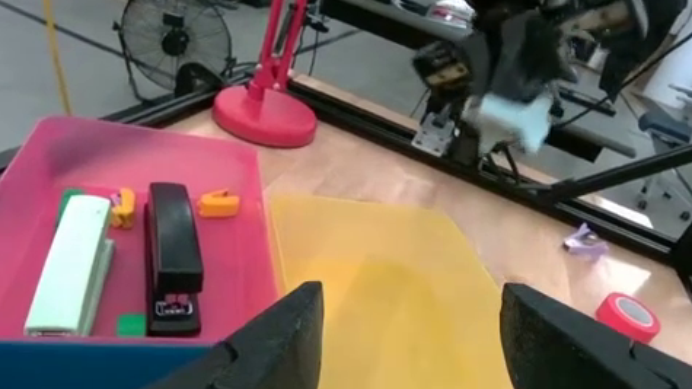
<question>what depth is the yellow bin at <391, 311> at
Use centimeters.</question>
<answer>About 43.0 cm.</answer>
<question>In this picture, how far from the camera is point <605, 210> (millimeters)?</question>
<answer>About 738 mm.</answer>
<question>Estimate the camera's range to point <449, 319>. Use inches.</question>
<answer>About 17.1 in.</answer>
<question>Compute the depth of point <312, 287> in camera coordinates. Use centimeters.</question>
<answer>About 10.3 cm.</answer>
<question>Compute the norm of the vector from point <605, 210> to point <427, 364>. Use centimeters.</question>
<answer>About 51.0 cm.</answer>
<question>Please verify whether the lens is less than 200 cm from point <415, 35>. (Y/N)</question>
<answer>Y.</answer>
